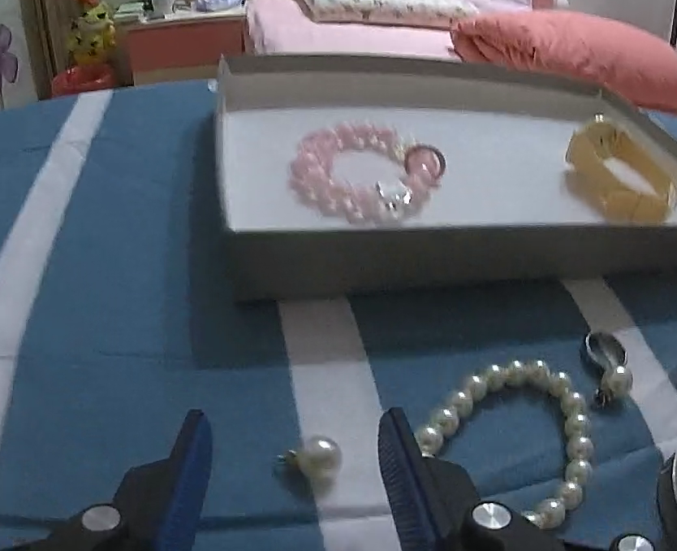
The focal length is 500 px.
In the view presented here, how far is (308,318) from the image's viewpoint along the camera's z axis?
7.42 inches

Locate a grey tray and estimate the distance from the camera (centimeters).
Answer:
[462,258], 19.3 centimeters

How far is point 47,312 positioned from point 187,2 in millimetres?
1908

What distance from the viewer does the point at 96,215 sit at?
22.7 centimetres

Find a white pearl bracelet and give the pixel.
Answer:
(510, 431)

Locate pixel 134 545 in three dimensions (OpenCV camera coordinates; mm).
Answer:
(-33, 44, 67)

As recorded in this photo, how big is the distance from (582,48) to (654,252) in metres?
1.138

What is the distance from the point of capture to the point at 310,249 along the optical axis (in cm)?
17.6

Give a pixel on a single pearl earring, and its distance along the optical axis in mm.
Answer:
[320, 455], 138 mm

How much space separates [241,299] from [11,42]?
73.63 inches

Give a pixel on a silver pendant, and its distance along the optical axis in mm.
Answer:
(608, 360), 184 mm

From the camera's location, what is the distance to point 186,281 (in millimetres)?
197

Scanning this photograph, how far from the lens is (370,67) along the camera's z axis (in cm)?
33.7

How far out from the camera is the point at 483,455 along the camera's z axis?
0.492 ft

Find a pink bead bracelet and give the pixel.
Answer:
(364,173)

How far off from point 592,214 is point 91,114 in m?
0.341

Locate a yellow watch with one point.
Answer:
(620,169)

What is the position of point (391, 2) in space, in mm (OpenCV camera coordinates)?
(207, -983, 1608)

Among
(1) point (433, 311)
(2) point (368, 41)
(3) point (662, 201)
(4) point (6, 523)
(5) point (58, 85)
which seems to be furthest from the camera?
(5) point (58, 85)

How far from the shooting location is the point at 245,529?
126mm

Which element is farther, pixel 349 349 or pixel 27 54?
pixel 27 54

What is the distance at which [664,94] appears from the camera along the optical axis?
3.667 ft

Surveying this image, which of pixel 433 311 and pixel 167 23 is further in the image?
pixel 167 23
